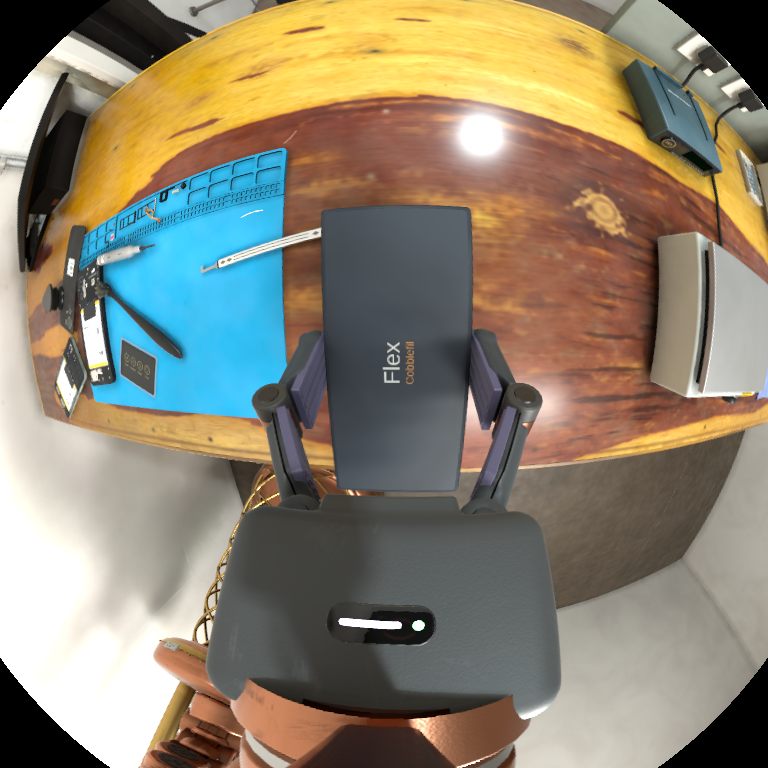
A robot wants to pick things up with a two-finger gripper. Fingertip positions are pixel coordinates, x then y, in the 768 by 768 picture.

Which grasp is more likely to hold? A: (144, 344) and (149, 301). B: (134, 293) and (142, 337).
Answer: A

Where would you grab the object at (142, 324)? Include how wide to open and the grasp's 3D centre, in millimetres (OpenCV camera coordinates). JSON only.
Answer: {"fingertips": [[135, 327], [141, 302]], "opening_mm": 31, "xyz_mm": [-272, -76, 225]}

